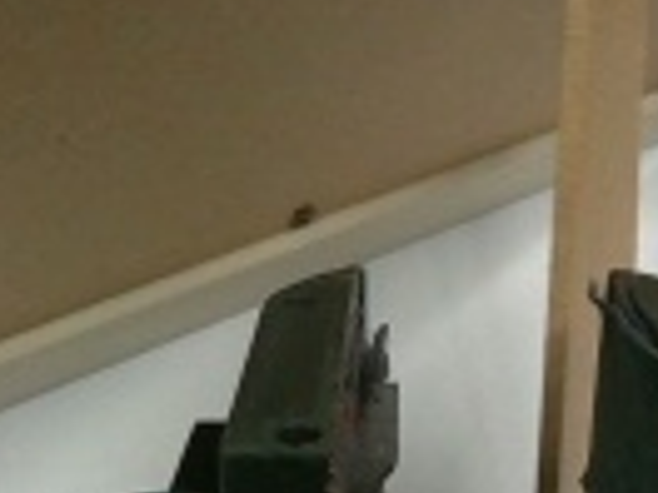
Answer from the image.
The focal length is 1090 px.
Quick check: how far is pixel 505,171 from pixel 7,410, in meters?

0.121

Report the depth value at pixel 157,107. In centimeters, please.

17.0

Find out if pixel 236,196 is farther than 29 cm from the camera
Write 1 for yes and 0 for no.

0

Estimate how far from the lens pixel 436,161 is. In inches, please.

9.2

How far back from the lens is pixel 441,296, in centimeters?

24.7

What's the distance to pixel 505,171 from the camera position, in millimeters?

249

